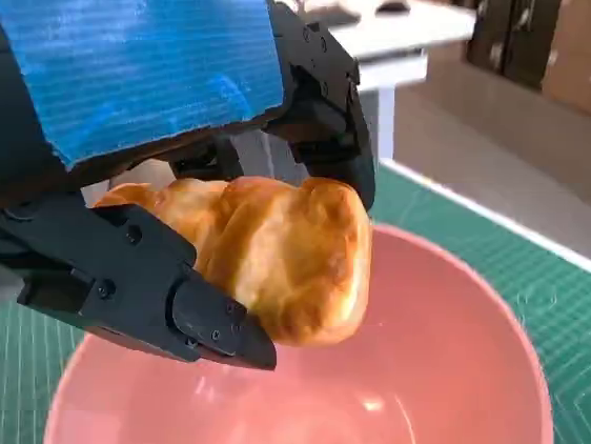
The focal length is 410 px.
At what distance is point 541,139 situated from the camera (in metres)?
2.094

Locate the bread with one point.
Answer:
(274, 251)

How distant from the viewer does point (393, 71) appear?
3.288 ft

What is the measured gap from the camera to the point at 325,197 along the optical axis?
0.124 metres

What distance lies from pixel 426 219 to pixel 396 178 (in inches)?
3.69

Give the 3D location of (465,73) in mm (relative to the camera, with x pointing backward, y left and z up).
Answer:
(-3067, -1262, 1106)

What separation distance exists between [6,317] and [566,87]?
2.764 meters

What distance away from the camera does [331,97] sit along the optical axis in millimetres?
113

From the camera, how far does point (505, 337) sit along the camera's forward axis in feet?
0.597

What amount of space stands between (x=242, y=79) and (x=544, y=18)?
2951 millimetres

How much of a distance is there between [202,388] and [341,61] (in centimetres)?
19.2

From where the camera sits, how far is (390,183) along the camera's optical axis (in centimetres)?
48.3

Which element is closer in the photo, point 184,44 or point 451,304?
point 184,44

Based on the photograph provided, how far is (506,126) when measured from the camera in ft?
7.409

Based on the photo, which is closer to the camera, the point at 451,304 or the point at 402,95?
the point at 451,304

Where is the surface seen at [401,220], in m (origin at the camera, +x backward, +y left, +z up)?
(-0.417, -0.107, 0.002)

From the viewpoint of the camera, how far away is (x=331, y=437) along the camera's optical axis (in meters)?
0.234

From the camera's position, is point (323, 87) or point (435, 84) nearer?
point (323, 87)
